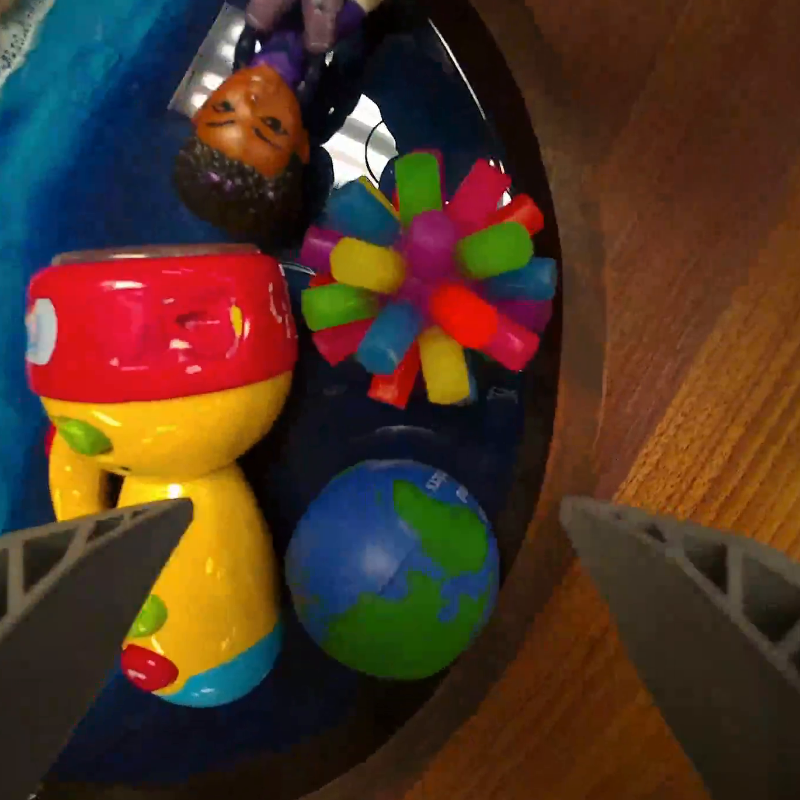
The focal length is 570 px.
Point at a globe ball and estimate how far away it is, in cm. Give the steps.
Position in the image: (392, 569)
Edge pixels: (324, 652), (463, 486)
Size in the image = sqrt((463 - 324)**2 + (652 - 486)**2) = 217 px
Actual size ~ 6.0 cm
Distance = focal length * actual size / size in the image = 570 * 6.0 / 217 = 15.8 cm
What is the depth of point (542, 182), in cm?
16.8
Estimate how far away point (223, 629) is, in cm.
15.9
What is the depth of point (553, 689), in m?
0.21
